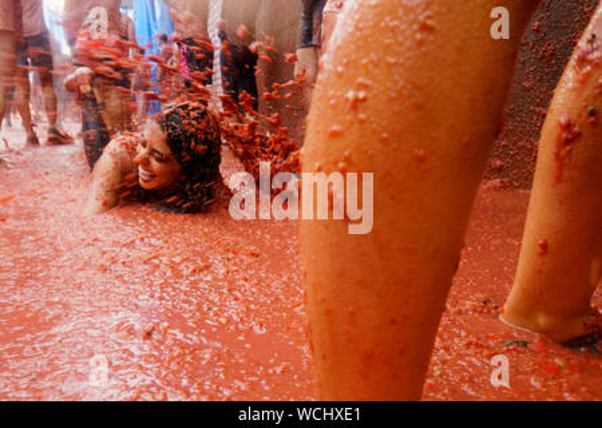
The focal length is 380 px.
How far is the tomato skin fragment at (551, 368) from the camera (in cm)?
94.0
